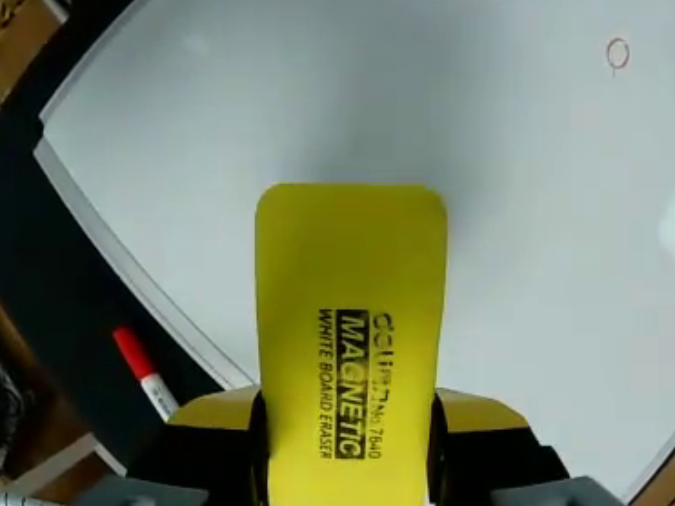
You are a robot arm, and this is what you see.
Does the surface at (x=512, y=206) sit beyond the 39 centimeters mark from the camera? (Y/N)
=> N
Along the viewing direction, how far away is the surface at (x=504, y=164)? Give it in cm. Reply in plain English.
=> From the viewpoint of this photo, the surface at (x=504, y=164) is 21.3 centimeters away.
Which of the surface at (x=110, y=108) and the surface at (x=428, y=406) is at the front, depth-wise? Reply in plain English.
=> Comparing how far the surface at (x=110, y=108) and the surface at (x=428, y=406) are from the camera, the nearer is the surface at (x=428, y=406).
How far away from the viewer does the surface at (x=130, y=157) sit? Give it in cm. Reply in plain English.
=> From the look of it, the surface at (x=130, y=157) is 22.7 centimeters from the camera.
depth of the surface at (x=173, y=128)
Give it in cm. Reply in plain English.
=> From the viewpoint of this photo, the surface at (x=173, y=128) is 22.5 centimeters away.
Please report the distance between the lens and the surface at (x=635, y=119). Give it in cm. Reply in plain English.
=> In camera coordinates, the surface at (x=635, y=119) has a depth of 20.6 centimeters.
